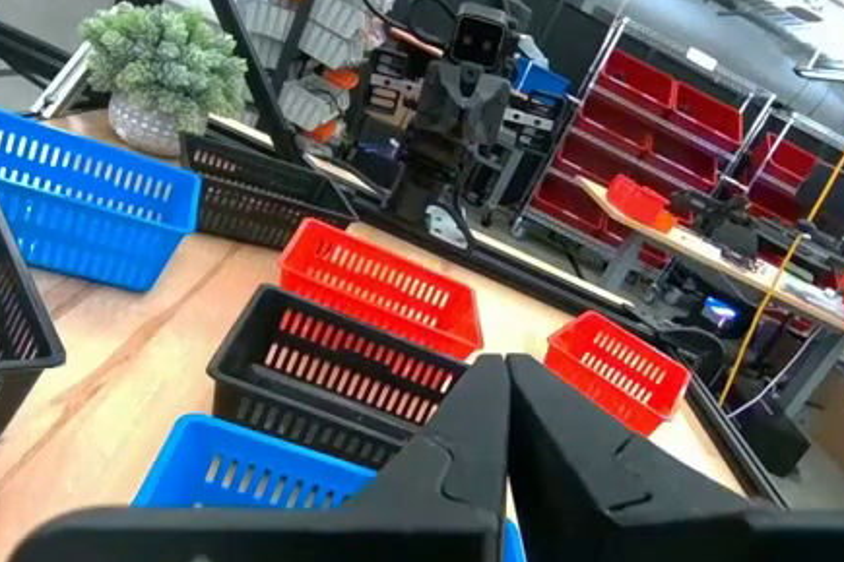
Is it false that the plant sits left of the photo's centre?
no
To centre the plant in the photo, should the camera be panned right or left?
left
